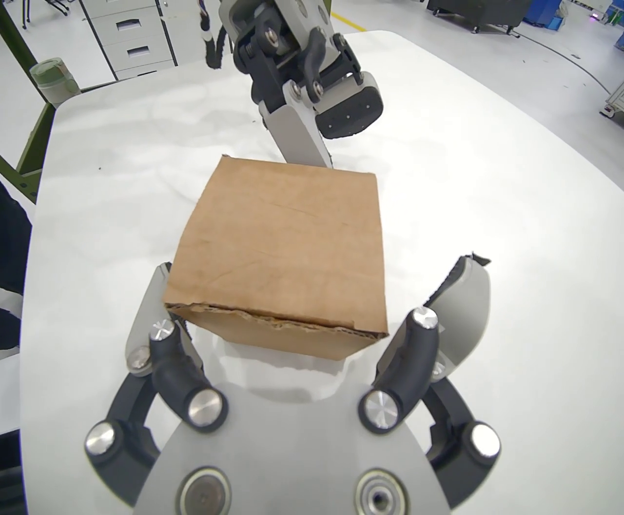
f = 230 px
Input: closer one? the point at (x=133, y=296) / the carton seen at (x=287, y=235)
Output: the carton seen at (x=287, y=235)
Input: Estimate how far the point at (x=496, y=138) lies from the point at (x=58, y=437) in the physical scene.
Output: My estimate is 0.481 m.
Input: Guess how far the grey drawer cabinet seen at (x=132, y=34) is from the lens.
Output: 1.204 m, roughly.
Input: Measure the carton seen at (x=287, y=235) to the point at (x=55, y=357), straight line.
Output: Looks like 0.195 m.
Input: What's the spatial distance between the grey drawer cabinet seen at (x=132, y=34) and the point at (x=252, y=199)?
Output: I get 1.859 m.
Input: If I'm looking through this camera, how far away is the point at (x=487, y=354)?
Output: Roughly 0.150 m from the viewpoint.
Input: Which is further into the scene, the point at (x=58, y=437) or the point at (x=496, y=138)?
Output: The point at (x=496, y=138) is further.
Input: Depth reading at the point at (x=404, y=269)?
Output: About 0.182 m from the camera.
